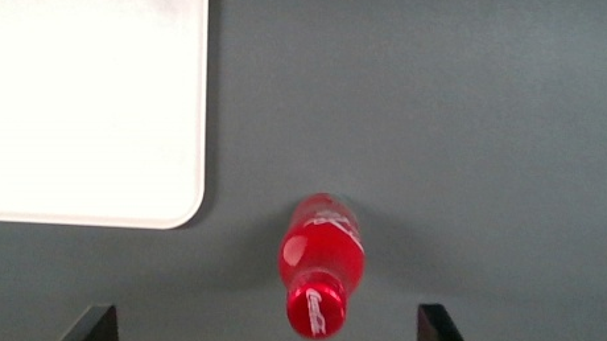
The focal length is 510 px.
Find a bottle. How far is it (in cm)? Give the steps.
Location: (321, 251)
Opposite edges: (280, 251), (359, 282)
Size in pixels = sqrt((359 - 280)^2 + (282 - 251)^2) = 85 px
Physical size ≈ 4.8 cm
Distance = focal length * physical size / size in pixels = 510 * 4.8 / 85 = 28.8 cm
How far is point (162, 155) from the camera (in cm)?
41.5
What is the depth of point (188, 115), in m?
0.413
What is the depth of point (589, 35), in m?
0.394
